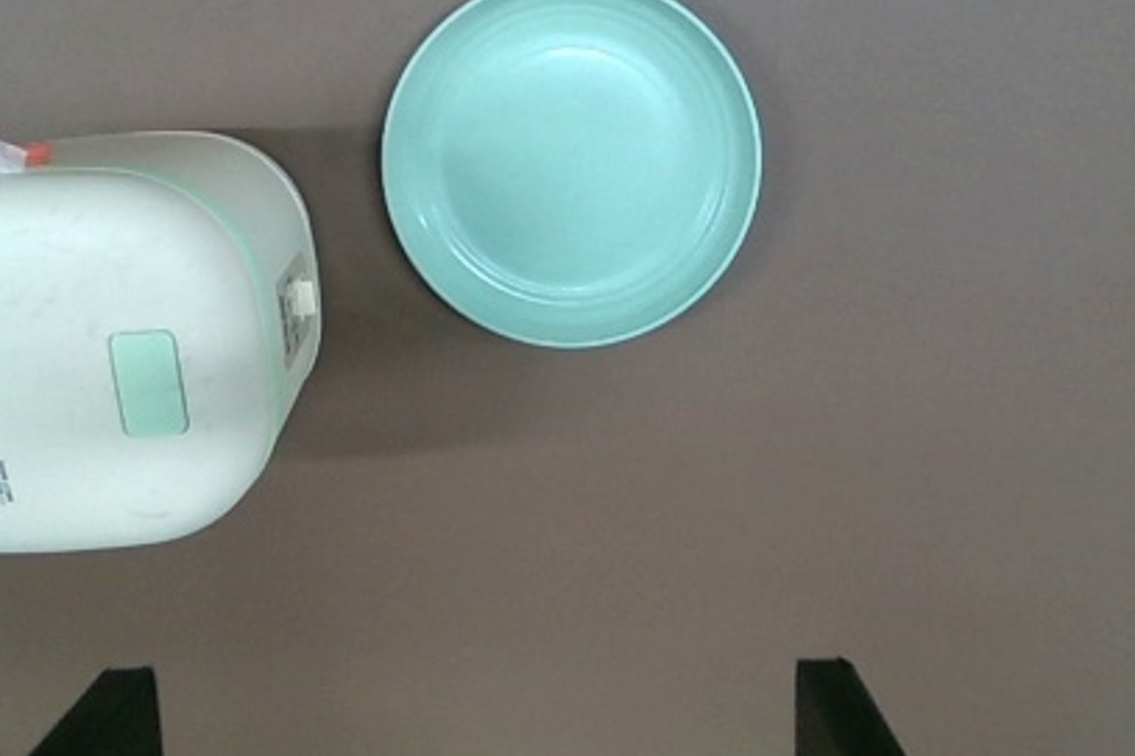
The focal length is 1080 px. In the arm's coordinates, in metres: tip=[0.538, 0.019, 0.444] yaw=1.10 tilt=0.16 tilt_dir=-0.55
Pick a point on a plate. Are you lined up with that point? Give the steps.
Plate: pixel (573, 132)
Going straight down, the gripper lands at: (549, 148)
Error right in the picture ~ 0.013 m
Error up in the picture ~ 0.008 m
Picture right, in the arm's axes = (cos(yaw), sin(yaw)) = (cos(1.10), sin(1.10)) = (0.454, 0.891)
Picture up, in the arm's axes = (-sin(yaw), cos(yaw)) = (-0.891, 0.454)
Move = error right * picture right + error up * picture up = 0.013 * (0.454, 0.891) + 0.008 * (-0.891, 0.454) = (-0.001, 0.015) m
New position = tip + move = (0.538, 0.019) + (-0.001, 0.015) = (0.537, 0.034) m
Distance to move = sqrt((-0.001)**2 + 0.015**2) = 0.015 m
Lined up (within 0.02 m)? 0.015 < 0.02, so yes
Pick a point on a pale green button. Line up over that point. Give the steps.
Pale green button: pixel (143, 355)
Going straight down, the gripper lands at: (549, 148)
Error right in the picture ~ -0.158 m
Error up in the picture ~ -0.049 m
Picture right, in the arm's axes = (cos(yaw), sin(yaw)) = (cos(1.10), sin(1.10)) = (0.454, 0.891)
Picture up, in the arm's axes = (-sin(yaw), cos(yaw)) = (-0.891, 0.454)
Move = error right * picture right + error up * picture up = -0.158 * (0.454, 0.891) + (-0.049) * (-0.891, 0.454) = (-0.028, -0.163) m
New position = tip + move = (0.538, 0.019) + (-0.028, -0.163) = (0.510, -0.144) m
Distance to move = sqrt((-0.028)**2 + (-0.163)**2) = 0.165 m
Already lined up (within 0.02 m)? 0.165 >= 0.02, so no
